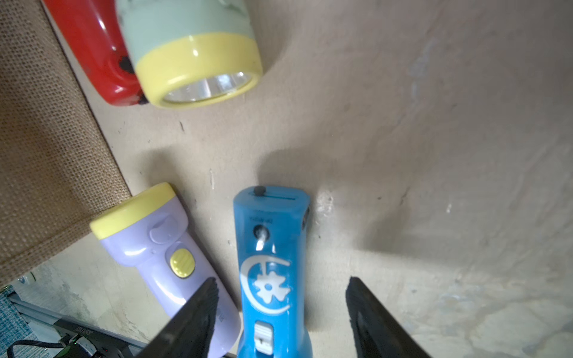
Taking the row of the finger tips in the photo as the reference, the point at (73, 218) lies above it.
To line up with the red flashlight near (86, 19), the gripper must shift left.
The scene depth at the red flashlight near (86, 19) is 80 millimeters.
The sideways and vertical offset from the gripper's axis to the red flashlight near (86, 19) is 79 millimeters left and 105 millimeters up.
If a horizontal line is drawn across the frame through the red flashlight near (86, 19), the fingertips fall below it.
